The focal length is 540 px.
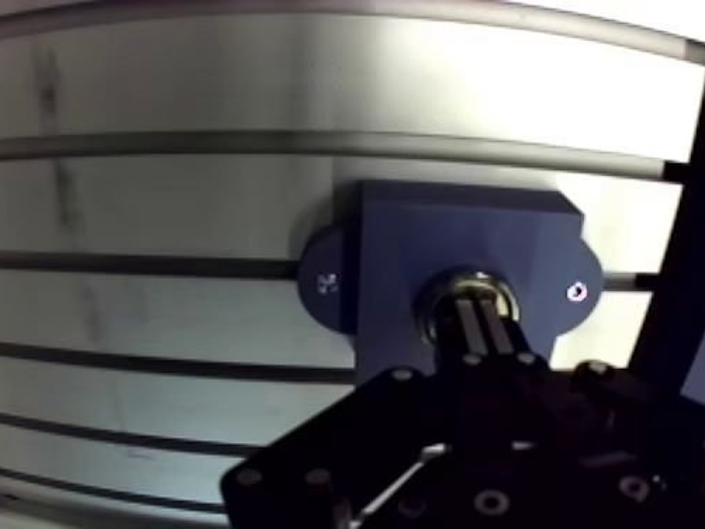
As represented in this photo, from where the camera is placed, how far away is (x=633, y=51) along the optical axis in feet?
0.54

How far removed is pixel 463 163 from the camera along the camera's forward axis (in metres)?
0.19

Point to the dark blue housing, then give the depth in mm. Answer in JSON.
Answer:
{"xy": [467, 232], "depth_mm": 172}

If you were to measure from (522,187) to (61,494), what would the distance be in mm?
309

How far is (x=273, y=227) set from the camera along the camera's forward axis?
0.20m

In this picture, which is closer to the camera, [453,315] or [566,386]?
[566,386]

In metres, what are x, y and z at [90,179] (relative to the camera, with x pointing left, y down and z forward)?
(0.101, -0.033, 0.190)

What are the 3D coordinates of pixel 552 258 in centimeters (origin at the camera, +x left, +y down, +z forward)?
(-6.8, -0.2, 17.5)

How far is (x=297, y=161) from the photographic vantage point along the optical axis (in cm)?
18.7

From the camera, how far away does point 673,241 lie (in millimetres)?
201

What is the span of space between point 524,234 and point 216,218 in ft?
0.36

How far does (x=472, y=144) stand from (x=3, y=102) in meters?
0.18

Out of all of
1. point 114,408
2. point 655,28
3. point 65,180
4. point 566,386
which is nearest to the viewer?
point 566,386

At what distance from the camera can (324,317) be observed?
0.20m

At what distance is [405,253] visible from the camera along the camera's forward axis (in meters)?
0.17

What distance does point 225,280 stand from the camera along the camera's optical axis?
0.21 m

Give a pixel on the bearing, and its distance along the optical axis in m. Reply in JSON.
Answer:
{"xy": [442, 293], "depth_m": 0.174}

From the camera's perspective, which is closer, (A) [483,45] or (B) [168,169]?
(A) [483,45]

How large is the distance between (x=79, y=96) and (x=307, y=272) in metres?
0.11
